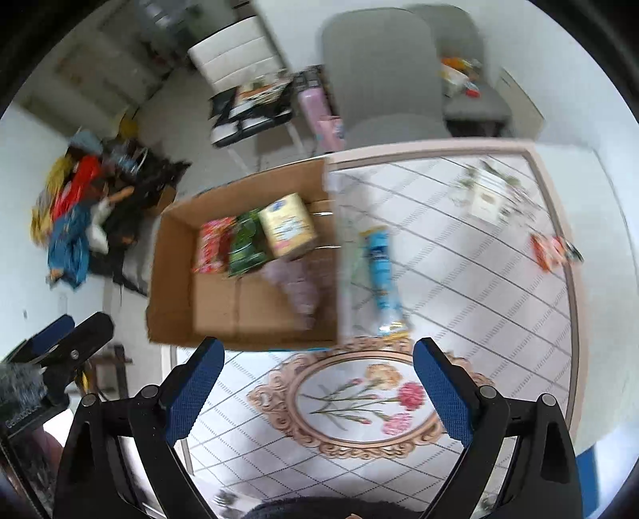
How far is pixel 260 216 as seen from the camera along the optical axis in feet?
1.390

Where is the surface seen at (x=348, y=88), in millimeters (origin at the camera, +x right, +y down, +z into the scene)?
(103, -608, 652)

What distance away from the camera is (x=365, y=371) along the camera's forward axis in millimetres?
345

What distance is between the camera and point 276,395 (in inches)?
14.71

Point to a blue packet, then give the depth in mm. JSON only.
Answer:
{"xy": [382, 276], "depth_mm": 352}

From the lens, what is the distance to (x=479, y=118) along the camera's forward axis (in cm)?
70.2

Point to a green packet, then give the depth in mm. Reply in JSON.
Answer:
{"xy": [246, 244], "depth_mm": 387}

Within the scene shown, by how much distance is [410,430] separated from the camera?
302 mm

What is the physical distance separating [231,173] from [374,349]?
1.543 metres

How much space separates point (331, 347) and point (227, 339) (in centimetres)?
23.7

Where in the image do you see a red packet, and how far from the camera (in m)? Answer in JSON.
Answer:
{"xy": [212, 244], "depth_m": 0.431}

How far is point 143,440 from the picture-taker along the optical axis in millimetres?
45

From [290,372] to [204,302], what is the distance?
0.705 ft

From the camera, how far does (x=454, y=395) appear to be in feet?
0.222

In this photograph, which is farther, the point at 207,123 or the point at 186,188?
the point at 207,123

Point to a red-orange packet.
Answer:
(551, 248)

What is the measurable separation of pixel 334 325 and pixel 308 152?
1.272 metres

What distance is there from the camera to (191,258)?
18.54 inches

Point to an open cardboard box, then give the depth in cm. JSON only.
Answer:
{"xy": [172, 256], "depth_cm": 42.1}

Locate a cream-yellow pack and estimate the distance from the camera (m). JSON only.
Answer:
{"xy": [288, 226], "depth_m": 0.372}

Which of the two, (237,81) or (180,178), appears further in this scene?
(180,178)

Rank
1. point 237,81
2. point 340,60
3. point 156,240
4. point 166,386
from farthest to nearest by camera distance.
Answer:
1. point 237,81
2. point 340,60
3. point 156,240
4. point 166,386

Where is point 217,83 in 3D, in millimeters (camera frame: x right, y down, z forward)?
(-558, -1043, 986)
